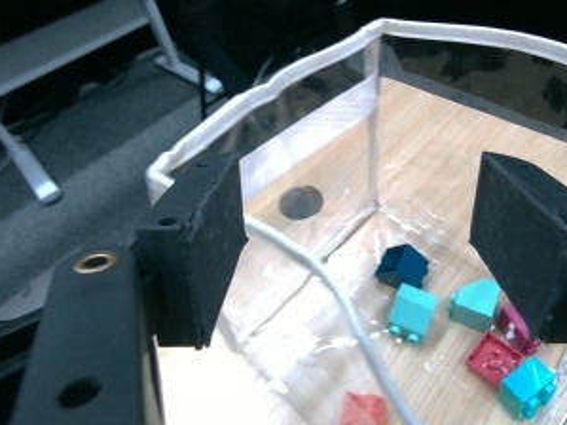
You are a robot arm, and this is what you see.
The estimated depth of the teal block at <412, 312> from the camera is 33.6 centimeters.
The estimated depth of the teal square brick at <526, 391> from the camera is 27.3 centimeters.
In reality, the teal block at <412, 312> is 3.0 centimeters wide.
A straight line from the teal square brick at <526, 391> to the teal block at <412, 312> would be 9.7 centimeters long.
